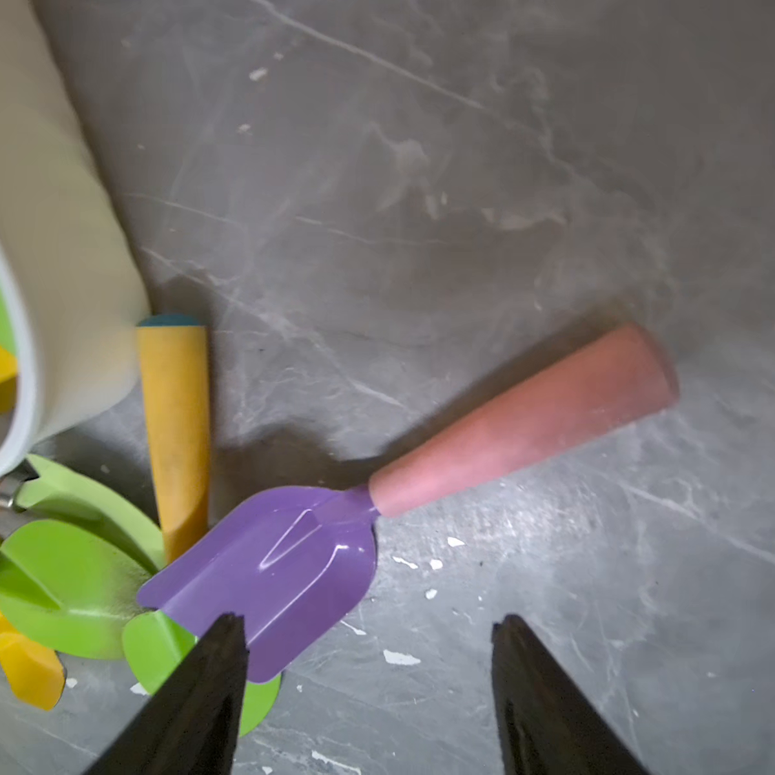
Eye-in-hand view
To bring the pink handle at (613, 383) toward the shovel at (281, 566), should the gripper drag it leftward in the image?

Yes.

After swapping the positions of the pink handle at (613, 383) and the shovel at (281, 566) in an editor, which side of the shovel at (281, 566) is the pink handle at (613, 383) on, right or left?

Left.

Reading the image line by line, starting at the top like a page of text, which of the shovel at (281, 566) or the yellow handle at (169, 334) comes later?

The shovel.

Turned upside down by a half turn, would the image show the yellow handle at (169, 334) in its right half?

Yes.

